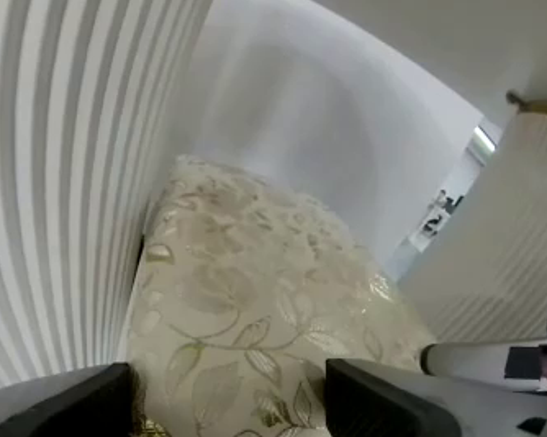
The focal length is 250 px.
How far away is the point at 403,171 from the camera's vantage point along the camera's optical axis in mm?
602

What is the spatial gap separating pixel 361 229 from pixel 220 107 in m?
0.473

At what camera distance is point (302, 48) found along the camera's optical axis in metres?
0.471

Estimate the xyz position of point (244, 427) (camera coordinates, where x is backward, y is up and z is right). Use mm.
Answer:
(-80, -85, -8)

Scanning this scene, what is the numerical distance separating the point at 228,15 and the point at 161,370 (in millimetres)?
573

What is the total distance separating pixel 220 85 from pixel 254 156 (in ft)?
0.557

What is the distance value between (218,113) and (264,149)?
128 mm

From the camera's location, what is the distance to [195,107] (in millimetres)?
485

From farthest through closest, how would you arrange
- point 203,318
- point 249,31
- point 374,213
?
point 374,213 → point 249,31 → point 203,318

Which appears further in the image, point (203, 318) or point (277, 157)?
point (277, 157)

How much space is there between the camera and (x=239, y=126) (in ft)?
1.724

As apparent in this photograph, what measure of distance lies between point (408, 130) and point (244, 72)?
1.278ft

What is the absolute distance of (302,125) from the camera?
543mm

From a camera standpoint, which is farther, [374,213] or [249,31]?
[374,213]

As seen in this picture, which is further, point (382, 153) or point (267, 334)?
point (382, 153)

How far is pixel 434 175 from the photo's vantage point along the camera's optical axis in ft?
2.030

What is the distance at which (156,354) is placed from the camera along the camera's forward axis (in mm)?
85

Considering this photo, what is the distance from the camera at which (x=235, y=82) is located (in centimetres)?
48.2

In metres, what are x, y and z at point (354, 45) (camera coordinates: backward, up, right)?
(-0.476, 0.364, 0.182)

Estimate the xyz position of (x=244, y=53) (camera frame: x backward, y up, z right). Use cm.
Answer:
(-45.8, 33.7, -4.6)

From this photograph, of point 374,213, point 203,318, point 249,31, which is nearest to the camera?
point 203,318

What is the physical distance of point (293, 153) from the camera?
22.41 inches

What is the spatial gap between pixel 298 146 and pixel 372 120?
0.582ft
